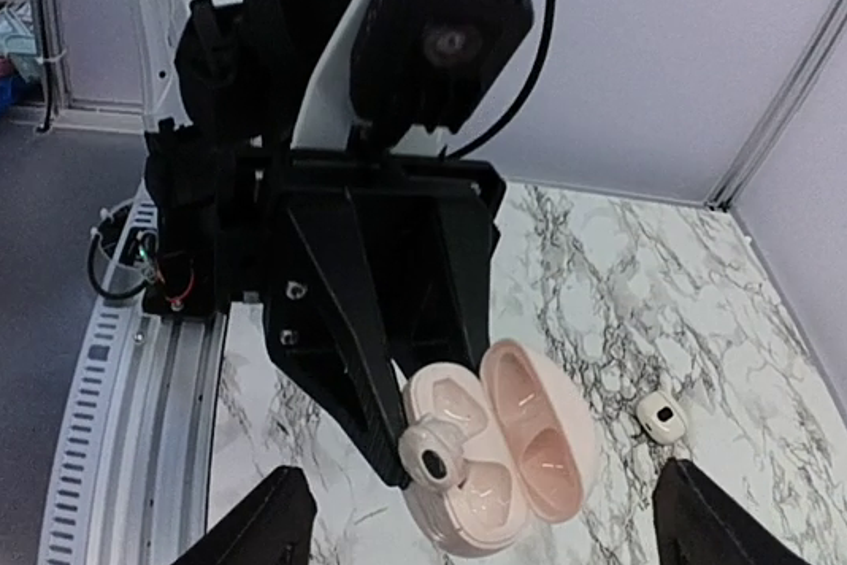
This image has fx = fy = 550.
How far in front of the end effector tip, along its axis, is the pink charging case at (498, 446)? (in centimeters)
Approximately 2.5 centimeters.
How far across, left or right, is the pink charging case at (498, 446) from the jaws? (in centimeters)
Right by 0.3 centimeters.
